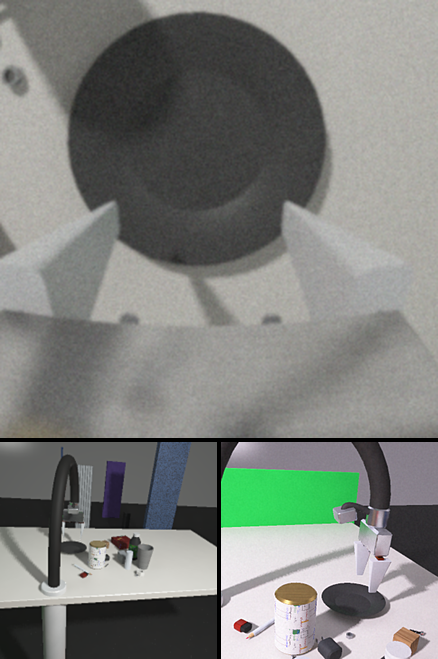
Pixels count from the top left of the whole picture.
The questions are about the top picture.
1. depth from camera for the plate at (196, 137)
Close to 199mm.
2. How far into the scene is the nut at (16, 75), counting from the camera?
The nut at (16, 75) sits about 171mm away.
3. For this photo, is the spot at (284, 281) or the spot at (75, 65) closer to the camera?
The spot at (75, 65) is closest.
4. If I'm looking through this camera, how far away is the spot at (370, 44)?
Close to 187mm.
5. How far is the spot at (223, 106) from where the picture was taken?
Looks like 193mm.
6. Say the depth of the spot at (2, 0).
Approximately 156mm.
